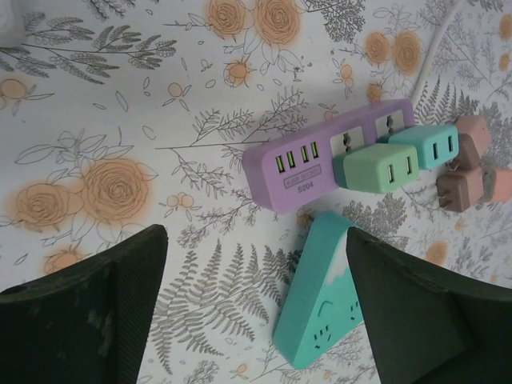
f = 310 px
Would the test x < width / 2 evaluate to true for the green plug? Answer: no
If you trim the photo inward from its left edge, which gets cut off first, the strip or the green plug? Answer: the strip
